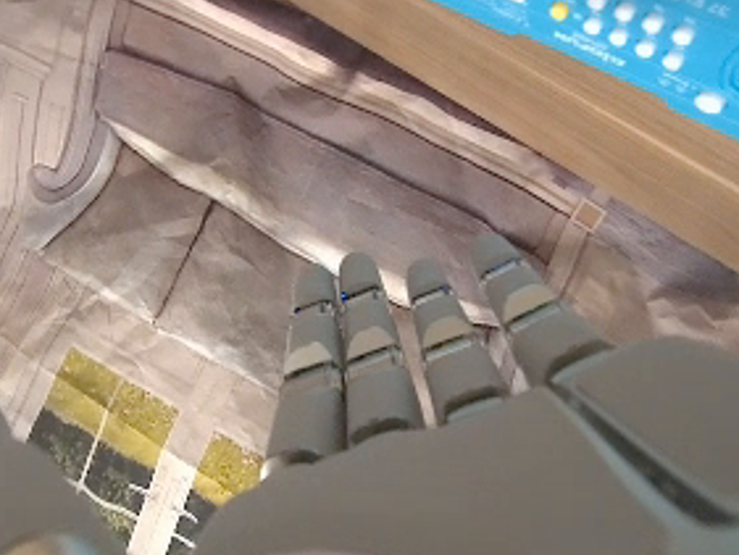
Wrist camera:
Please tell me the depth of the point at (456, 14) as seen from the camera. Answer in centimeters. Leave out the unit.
44.6
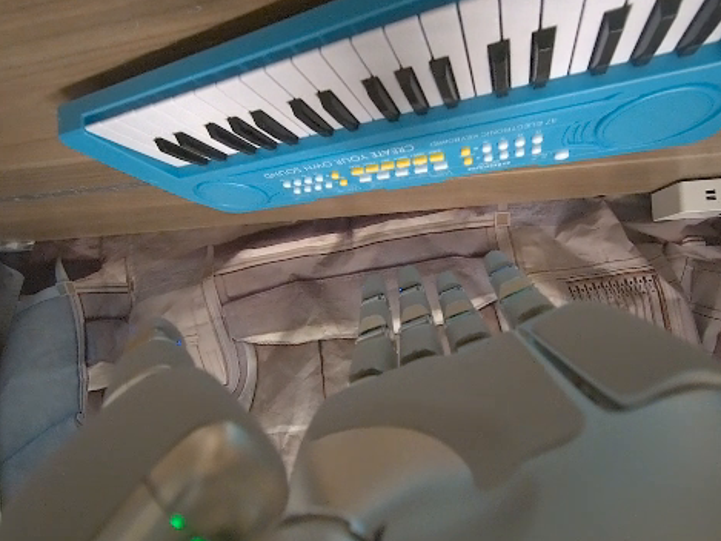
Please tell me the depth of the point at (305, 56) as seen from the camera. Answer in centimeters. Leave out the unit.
17.9
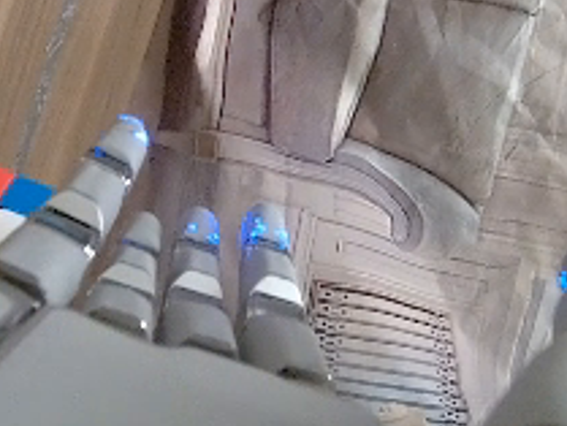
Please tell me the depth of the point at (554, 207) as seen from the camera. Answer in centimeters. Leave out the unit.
64.1
